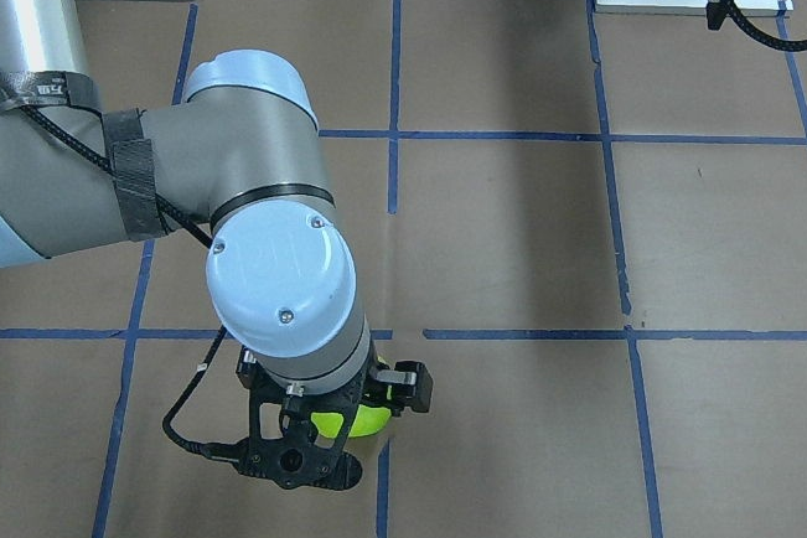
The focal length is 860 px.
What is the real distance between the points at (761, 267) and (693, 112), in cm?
20.3
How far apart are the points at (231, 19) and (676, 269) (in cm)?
59.7
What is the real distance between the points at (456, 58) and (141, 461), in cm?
55.6
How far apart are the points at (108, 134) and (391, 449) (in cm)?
42.3
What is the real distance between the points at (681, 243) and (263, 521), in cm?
49.9
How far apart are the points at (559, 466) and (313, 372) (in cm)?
35.4
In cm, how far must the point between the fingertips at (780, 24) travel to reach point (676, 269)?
37.0
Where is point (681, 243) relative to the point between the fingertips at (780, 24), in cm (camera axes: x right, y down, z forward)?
1.9, 16.3, 33.6
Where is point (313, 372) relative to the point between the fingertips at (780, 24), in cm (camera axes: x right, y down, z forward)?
-30.6, 22.5, -5.7
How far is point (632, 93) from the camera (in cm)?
102.1
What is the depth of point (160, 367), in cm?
82.9
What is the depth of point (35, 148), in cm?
49.0
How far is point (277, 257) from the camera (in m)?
0.456
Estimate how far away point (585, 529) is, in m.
0.771
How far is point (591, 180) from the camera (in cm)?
95.3
